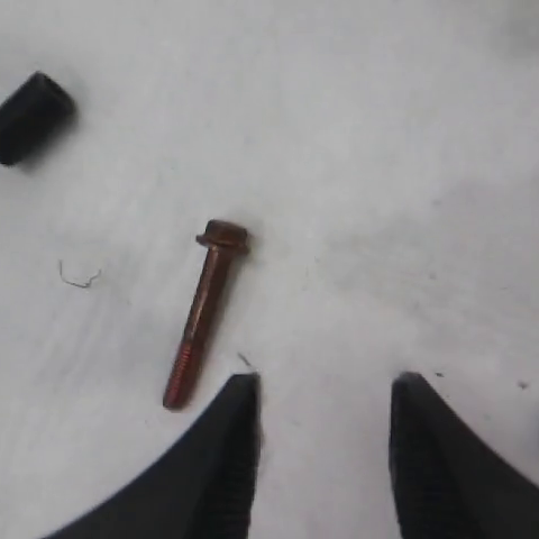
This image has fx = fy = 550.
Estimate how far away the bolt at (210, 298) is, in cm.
19.9
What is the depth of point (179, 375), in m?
0.189
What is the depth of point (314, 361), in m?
0.196
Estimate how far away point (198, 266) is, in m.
0.199
